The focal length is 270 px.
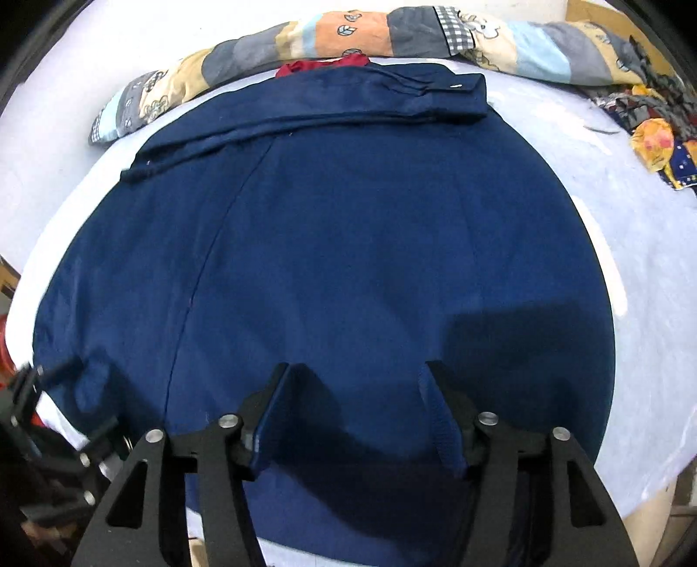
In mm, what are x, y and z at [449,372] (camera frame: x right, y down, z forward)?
(38, 29, 100)

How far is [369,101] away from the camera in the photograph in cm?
22.0

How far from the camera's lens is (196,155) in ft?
0.762

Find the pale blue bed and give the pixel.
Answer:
(619, 271)

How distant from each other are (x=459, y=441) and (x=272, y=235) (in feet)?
0.469

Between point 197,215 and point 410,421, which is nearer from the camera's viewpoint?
point 410,421

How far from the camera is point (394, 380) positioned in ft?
0.369

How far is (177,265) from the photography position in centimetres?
15.6

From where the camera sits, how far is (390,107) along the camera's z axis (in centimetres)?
21.1

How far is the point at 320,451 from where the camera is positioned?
10.3 cm

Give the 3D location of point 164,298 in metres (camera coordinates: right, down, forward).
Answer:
(-0.126, -0.001, 0.147)

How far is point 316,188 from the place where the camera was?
0.168 meters

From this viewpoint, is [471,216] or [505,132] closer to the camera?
[471,216]

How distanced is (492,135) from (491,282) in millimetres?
147

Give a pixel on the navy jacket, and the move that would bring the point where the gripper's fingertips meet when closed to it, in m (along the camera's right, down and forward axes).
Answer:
(349, 244), offset (-0.003, -0.066, 0.015)

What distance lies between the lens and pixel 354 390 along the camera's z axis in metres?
0.113

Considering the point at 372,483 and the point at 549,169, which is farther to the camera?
the point at 549,169

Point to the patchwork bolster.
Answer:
(349,32)

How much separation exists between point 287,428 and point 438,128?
25.1 centimetres

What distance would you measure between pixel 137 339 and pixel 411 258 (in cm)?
18.4
